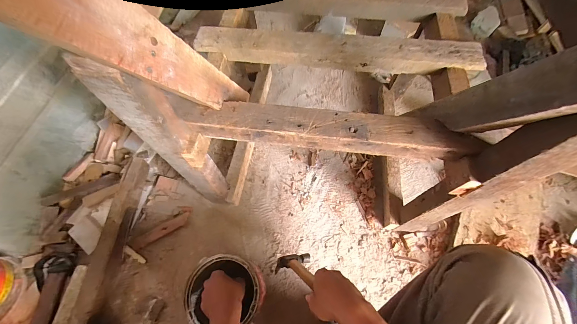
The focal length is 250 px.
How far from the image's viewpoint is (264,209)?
28.78 inches

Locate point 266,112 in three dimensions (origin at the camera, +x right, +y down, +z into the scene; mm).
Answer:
(-38, -86, 432)

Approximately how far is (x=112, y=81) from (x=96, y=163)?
629 millimetres

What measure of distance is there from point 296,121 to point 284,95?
20.38 inches

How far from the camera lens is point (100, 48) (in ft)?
0.676

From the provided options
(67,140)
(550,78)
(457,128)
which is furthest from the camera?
(67,140)

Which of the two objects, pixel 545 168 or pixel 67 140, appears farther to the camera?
pixel 67 140

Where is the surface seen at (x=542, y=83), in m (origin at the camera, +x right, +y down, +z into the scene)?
(0.251, -0.078, 0.249)

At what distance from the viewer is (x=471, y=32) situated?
3.432 ft

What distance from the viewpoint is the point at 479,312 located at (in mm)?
293

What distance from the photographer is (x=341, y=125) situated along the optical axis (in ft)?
1.389

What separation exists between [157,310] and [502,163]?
29.60 inches

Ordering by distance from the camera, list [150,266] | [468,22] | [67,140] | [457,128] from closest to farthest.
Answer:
1. [457,128]
2. [150,266]
3. [67,140]
4. [468,22]

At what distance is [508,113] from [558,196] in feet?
2.412

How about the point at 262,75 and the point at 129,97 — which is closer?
the point at 129,97

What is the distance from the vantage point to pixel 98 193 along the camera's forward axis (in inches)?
28.77

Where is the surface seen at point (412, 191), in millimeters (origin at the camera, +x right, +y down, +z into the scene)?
(371, 89, 756)

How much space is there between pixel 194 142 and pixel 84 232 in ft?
1.698

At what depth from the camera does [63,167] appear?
73.9 cm

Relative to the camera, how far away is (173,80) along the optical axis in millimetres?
305

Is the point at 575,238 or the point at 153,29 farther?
the point at 575,238

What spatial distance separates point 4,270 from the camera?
0.636 m

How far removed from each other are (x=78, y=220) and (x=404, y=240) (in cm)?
90.8
